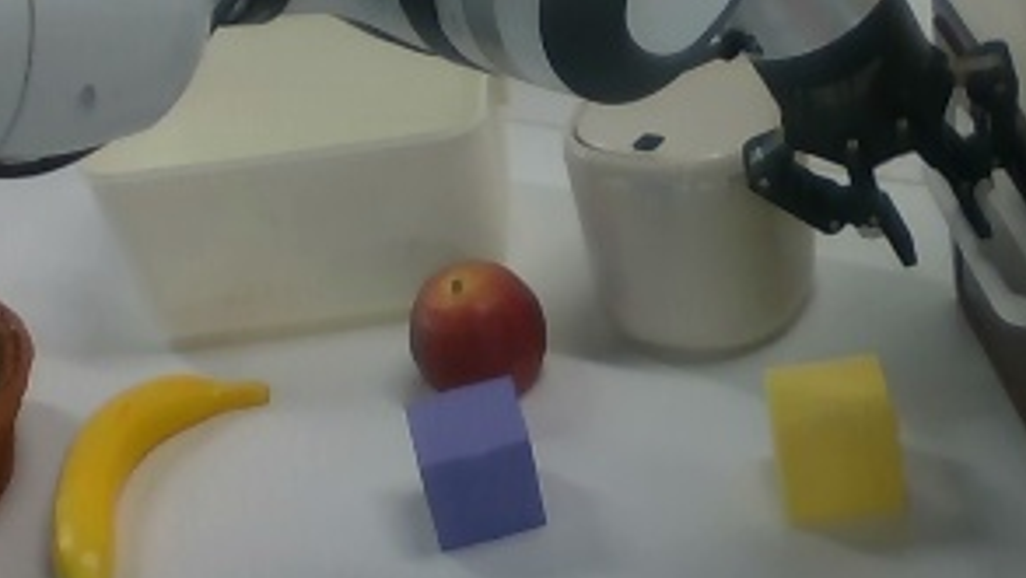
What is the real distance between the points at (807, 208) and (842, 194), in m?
0.025
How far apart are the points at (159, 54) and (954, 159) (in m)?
0.446
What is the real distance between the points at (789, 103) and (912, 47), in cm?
5.9
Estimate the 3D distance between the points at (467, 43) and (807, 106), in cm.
17.5
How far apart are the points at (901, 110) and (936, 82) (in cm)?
2.1
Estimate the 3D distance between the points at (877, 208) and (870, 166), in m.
0.034
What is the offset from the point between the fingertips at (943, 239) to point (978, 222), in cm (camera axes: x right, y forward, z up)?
1.5, -2.2, 0.8
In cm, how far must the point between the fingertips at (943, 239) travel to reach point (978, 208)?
3.1
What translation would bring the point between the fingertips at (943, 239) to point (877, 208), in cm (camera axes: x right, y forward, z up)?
-3.6, -3.8, 1.4
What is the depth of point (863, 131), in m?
0.979
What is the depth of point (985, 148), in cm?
99.4
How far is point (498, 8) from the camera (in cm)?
79.7
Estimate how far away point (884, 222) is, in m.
1.028
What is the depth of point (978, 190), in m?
1.022
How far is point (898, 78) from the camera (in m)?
0.933
